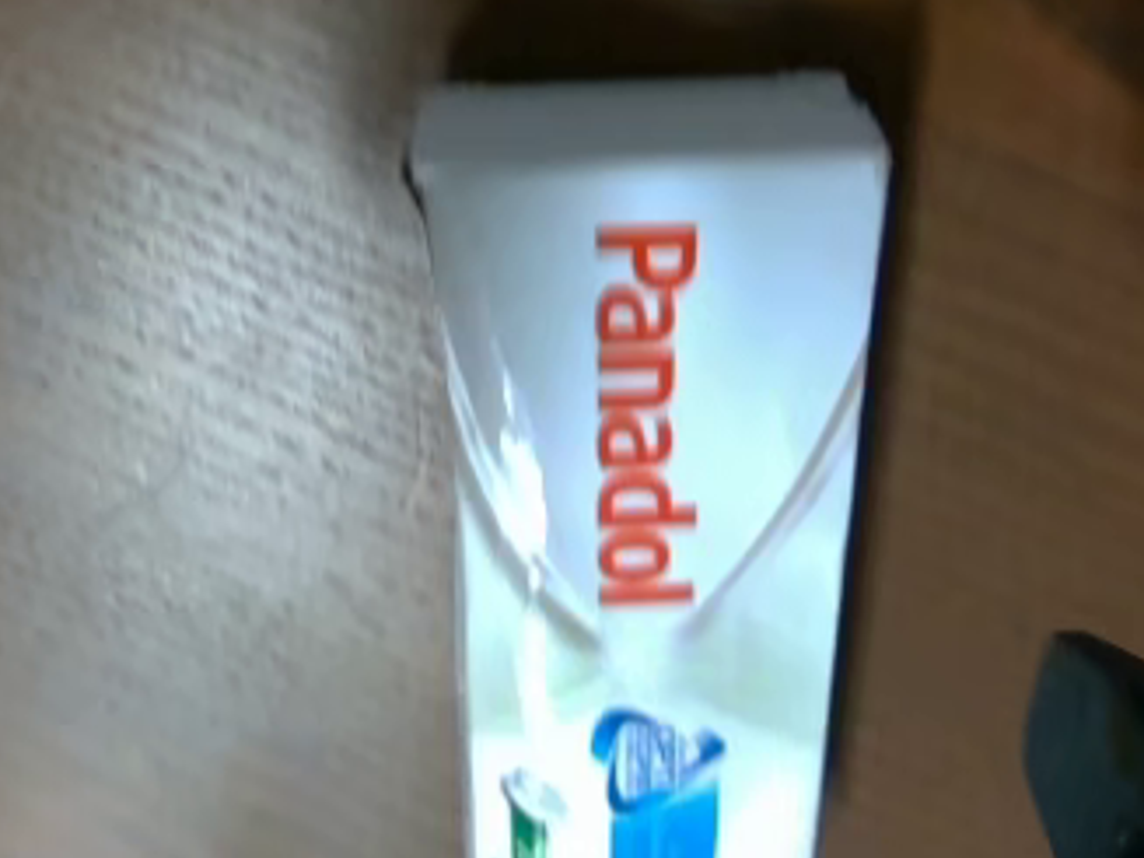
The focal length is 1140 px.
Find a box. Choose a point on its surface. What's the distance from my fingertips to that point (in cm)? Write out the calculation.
Where the fingertips would meet: at (421, 759), depth ≈ 9.5 cm
Box: at (655, 211), depth ≈ 11.9 cm
Ahead = object depth - fingertip depth = 11.9 - 9.5 = 2.4 cm
Right of the fingertips ≈ 2.5 cm
Down from the fingertips ≈ -4.8 cm
Distance = √(ahead² + right² + down²) = √(2.4² + 2.5² + (-4.8)²) = 5.9 cm
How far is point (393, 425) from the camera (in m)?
0.165
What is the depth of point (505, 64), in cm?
14.0
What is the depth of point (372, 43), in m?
0.142
